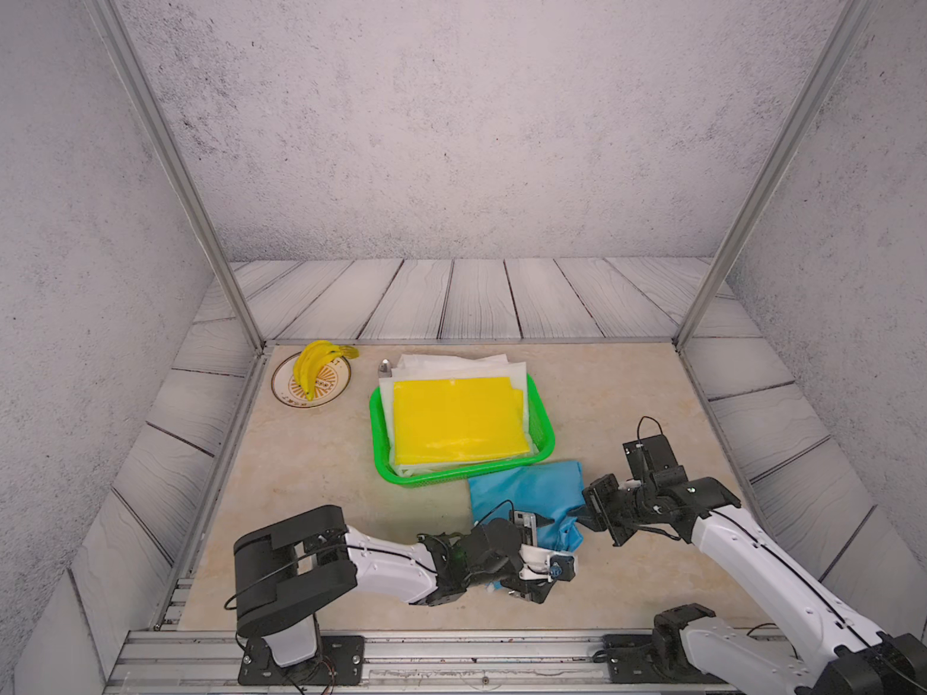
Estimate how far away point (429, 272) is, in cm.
110.4
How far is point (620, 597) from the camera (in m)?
0.817
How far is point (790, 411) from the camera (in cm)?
88.3
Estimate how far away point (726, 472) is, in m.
0.986
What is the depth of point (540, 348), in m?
1.227
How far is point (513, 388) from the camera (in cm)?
101.0
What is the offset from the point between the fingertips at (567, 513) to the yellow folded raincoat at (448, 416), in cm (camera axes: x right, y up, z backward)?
-21.3, 16.0, -15.7
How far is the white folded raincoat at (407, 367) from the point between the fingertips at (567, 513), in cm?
45.5
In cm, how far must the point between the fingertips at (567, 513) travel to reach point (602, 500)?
10.4
